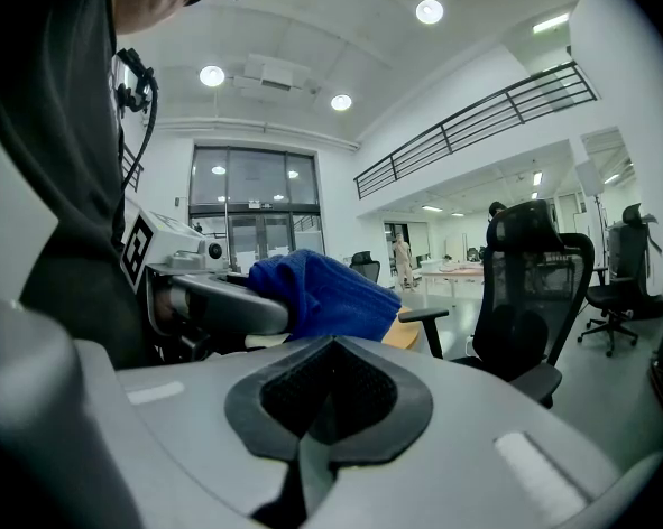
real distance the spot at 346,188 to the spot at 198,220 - 429 centimeters
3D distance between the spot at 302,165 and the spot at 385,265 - 433 centimeters
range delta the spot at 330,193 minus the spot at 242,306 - 472 centimeters
